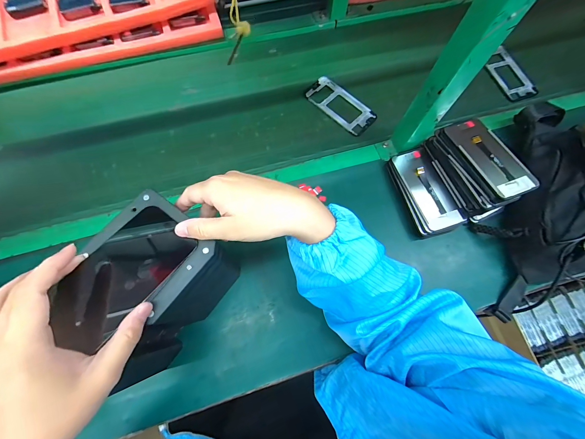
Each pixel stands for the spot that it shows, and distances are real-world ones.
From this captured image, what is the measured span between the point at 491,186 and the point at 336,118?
12.29 inches

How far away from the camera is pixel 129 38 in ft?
1.910

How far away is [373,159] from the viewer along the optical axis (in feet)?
1.723

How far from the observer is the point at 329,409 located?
33.0cm

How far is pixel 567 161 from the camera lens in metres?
0.441

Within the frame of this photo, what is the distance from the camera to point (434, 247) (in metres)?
0.470

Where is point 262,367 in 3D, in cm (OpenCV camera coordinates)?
(-4.5, 22.5, 40.4)

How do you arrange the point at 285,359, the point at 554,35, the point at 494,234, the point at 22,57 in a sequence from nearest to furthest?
the point at 285,359 → the point at 494,234 → the point at 22,57 → the point at 554,35

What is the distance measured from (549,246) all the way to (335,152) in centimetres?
38.6

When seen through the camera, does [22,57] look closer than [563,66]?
Yes

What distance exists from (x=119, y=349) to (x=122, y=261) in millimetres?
530

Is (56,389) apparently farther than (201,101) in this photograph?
No

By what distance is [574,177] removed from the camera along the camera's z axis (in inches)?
16.61

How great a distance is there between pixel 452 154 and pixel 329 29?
446 millimetres

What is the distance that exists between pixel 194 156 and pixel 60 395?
0.421 metres

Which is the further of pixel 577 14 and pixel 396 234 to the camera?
pixel 577 14

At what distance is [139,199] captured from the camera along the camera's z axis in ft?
0.970

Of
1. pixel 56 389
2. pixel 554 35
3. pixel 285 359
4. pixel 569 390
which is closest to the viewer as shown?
pixel 56 389

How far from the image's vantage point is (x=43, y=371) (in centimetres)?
19.4

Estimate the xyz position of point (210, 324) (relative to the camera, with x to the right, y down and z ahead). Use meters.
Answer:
(-0.132, 0.169, 0.426)

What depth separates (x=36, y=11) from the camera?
1.839ft

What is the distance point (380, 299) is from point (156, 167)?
469mm

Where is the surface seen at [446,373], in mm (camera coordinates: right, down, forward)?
(150, 150, 259)
